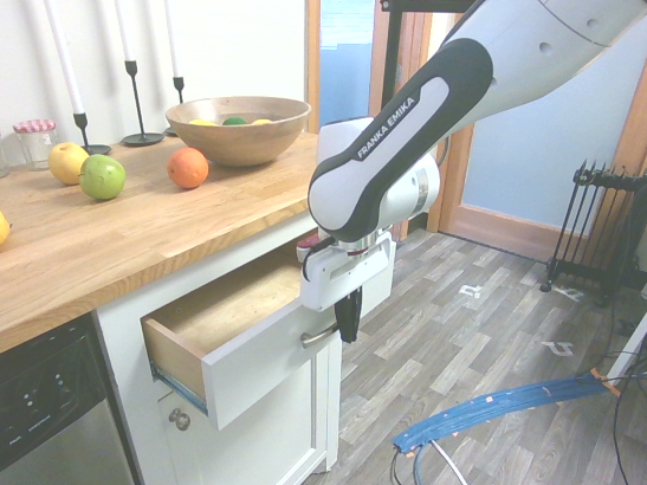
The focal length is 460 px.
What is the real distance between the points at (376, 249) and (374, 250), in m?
0.007
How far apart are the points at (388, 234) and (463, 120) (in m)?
0.322
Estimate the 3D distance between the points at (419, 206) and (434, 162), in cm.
5.9
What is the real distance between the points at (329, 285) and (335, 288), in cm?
1.6
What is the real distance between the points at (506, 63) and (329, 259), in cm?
32.9
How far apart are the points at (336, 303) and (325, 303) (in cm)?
7.0
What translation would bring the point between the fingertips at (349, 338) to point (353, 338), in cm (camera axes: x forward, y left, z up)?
-1.2, -0.4, 0.2
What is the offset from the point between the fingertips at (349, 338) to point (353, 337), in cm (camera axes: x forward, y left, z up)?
-1.3, -0.4, 0.4
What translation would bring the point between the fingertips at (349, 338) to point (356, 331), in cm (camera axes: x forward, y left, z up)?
-0.8, -1.1, 1.3
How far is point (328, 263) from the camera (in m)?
0.644
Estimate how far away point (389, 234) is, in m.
0.742
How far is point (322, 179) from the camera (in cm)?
52.6
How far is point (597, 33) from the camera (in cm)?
37.8
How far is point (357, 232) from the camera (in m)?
0.523
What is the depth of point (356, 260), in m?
0.703
